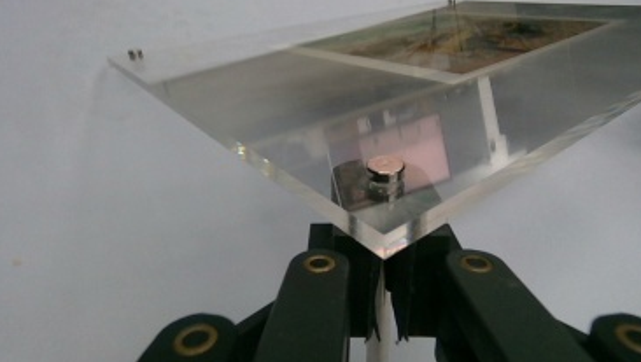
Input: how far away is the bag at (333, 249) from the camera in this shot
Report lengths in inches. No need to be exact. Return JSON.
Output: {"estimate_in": null}
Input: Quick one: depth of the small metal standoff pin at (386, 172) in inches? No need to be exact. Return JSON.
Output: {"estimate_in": 4}
